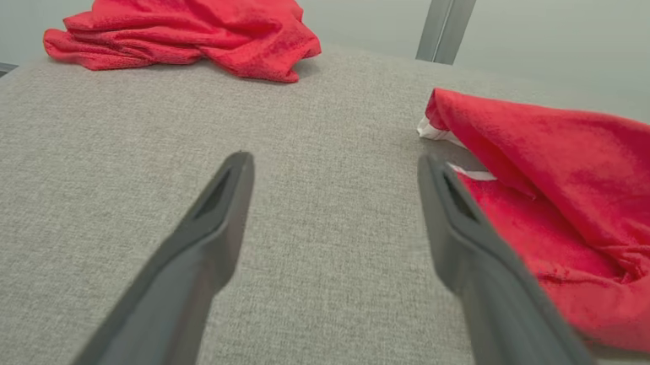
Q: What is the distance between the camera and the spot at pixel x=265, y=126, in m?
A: Maybe 0.296 metres.
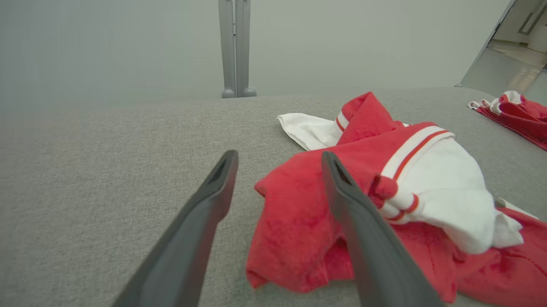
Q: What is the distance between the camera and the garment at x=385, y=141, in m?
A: Maybe 0.176 metres.
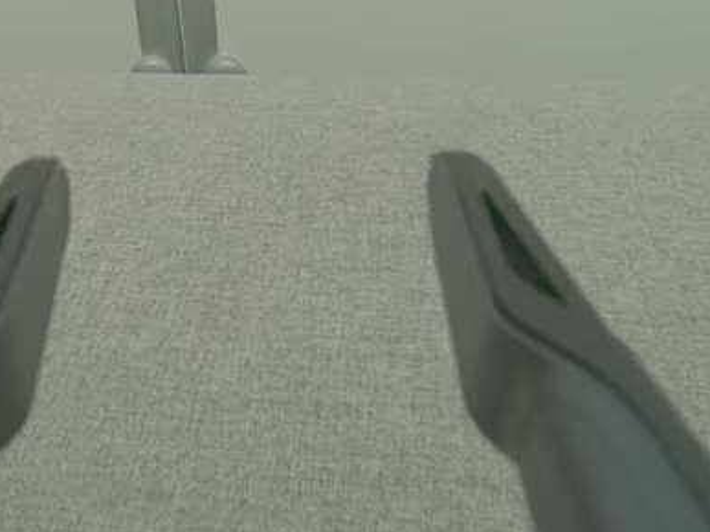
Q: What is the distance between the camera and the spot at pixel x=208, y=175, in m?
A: Maybe 0.373 metres.
